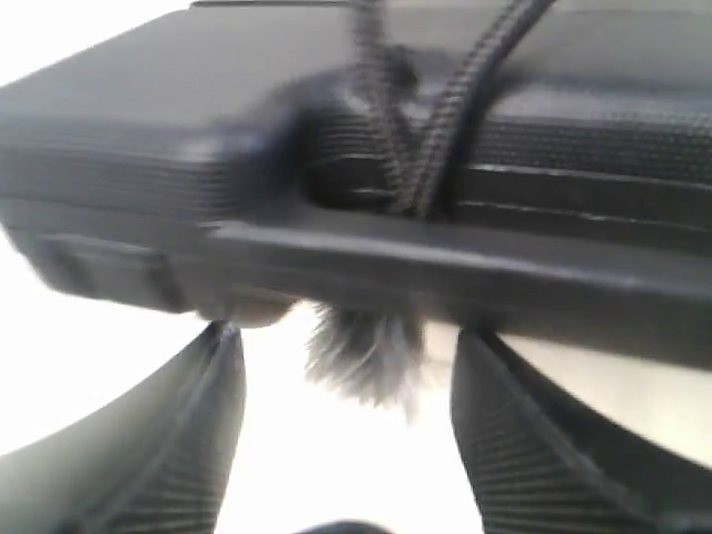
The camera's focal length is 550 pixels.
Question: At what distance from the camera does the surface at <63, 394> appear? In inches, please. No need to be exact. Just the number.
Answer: 14

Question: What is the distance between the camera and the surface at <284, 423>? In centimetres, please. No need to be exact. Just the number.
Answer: 30

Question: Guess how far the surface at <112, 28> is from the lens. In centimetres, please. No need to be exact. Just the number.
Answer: 37

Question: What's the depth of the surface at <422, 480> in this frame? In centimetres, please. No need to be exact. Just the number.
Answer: 28

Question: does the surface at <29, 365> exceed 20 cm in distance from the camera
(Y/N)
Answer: Y

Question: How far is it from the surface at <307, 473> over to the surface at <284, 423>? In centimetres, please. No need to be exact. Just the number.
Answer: 3

